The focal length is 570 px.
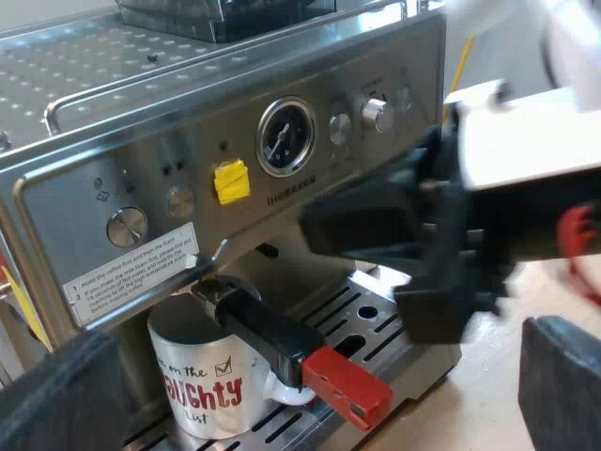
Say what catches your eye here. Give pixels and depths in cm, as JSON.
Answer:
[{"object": "locked portafilter", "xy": [271, 334], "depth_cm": 30.7}, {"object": "mug", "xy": [202, 385], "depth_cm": 39.4}, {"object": "espresso machine", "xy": [141, 141], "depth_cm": 25.7}, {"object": "pressure gauge", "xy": [285, 136], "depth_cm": 31.9}]

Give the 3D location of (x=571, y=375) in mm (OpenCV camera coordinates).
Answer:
(44, 23, 97)

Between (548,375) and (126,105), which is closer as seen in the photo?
(548,375)

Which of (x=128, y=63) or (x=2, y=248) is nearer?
(x=2, y=248)

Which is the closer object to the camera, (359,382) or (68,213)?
(68,213)

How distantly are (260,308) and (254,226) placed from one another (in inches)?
1.84

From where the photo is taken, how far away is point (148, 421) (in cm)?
44.5

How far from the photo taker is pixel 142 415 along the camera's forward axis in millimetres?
449

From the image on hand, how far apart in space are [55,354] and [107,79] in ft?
0.75

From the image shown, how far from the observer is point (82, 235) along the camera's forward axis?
252mm

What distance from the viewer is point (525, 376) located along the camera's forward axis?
117 millimetres

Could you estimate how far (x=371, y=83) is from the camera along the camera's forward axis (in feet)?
1.17

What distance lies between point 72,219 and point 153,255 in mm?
46

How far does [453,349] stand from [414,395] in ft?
0.19

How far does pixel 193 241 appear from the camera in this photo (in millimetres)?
297

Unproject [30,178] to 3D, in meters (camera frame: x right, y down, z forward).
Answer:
(-0.111, -0.025, 0.229)

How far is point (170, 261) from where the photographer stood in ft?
0.95

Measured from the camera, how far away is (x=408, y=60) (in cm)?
37.5
